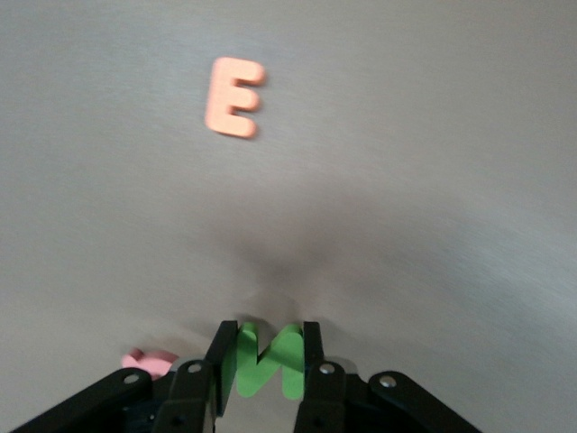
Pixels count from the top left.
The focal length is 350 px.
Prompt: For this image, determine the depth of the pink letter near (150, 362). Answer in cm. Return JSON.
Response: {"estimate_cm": 17}

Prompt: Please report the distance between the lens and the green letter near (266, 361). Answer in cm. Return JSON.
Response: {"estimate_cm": 15}

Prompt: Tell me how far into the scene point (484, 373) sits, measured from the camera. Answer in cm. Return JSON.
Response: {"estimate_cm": 17}

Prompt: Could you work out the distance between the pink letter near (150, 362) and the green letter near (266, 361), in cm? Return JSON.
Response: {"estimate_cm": 6}

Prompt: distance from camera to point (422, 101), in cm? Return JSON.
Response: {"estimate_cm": 15}

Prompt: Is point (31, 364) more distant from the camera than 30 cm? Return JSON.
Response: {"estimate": false}

